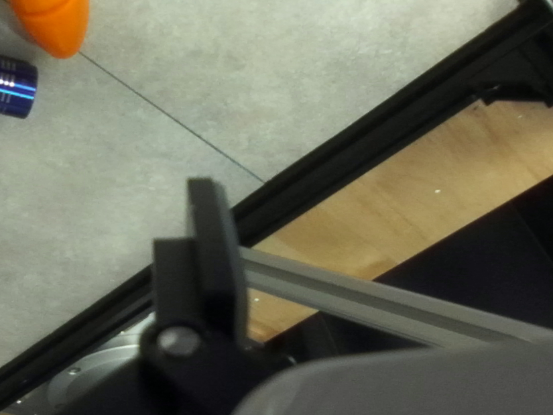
[request] How much further from the camera does the point at 125,245 appear to be than the point at 482,78? I need it in m.
[reply] 0.063 meters.
[request] How far from the camera would you say the point at 438,46 is? I need it in m.
[reply] 0.382 meters.
[request] Let me know the depth of the point at 27,145. I need it in m.
[reply] 0.359 meters.
[request] Which sits in front relative to the camera, the point at 477,29 or the point at 232,300?
[reply] The point at 232,300.
[request] So how far is the point at 27,145 from the point at 482,78? I need it in m.
[reply] 0.232 meters.
